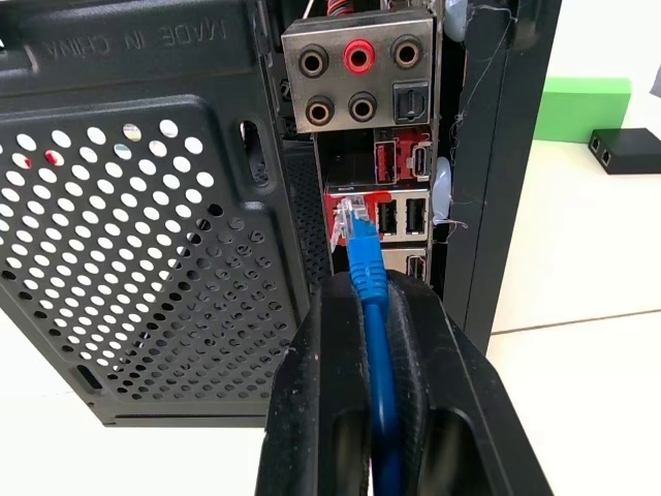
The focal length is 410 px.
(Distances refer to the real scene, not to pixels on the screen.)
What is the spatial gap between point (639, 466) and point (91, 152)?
244 mm

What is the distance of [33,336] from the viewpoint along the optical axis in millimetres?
168

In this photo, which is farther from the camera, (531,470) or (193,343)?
(193,343)

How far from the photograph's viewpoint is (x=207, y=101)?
0.349ft

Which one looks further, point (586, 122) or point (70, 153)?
point (586, 122)

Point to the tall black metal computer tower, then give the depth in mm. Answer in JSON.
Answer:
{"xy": [156, 207], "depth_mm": 127}

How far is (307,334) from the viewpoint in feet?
0.23

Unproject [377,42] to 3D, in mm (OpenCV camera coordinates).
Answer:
(12, -50, 99)

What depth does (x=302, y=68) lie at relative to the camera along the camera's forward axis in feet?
0.33

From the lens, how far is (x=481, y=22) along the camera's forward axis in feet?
0.31

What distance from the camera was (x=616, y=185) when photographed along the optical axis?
351 millimetres

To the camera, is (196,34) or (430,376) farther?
(196,34)

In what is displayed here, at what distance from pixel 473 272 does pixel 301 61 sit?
0.09 metres

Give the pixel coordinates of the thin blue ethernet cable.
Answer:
(369,271)

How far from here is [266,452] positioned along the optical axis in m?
0.06

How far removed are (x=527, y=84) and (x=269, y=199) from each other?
0.253 feet

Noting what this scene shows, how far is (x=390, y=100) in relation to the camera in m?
0.11

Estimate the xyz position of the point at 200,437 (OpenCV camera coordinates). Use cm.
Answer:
(-6.5, 9.7, 20.7)

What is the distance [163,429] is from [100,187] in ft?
0.48
